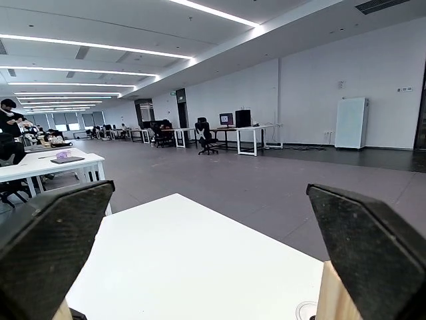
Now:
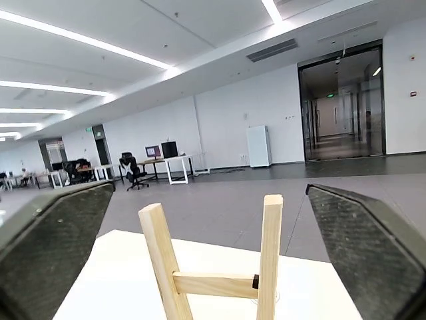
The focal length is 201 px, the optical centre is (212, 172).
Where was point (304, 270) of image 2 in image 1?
hidden
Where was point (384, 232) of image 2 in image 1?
on the gripper
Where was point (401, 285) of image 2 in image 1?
on the gripper
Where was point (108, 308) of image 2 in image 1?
[153, 271]
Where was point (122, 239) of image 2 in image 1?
[180, 204]
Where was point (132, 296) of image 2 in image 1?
[175, 266]
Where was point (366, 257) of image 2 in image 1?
on the gripper
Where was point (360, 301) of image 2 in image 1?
on the gripper
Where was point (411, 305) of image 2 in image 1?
on the gripper
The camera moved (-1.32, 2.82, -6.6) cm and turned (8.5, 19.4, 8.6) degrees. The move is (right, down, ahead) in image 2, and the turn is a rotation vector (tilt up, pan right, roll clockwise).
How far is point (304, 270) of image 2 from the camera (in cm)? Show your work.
Match in image 1: hidden, so can't triangulate
Depth ~ 42.6 cm
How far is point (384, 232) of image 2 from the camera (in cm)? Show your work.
Match in image 1: it moves with the camera, so can't triangulate
Depth ~ 5.5 cm
